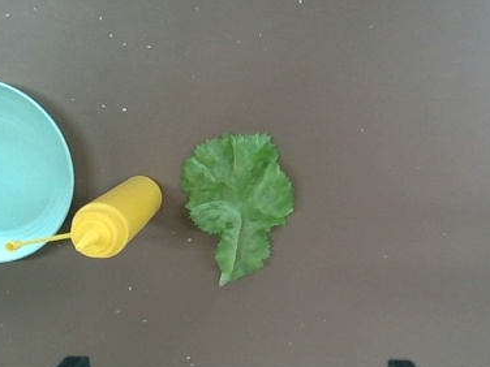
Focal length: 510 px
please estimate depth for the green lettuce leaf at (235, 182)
Approximately 21.3 inches.
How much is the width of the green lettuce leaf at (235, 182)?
Around 4.3 inches across.
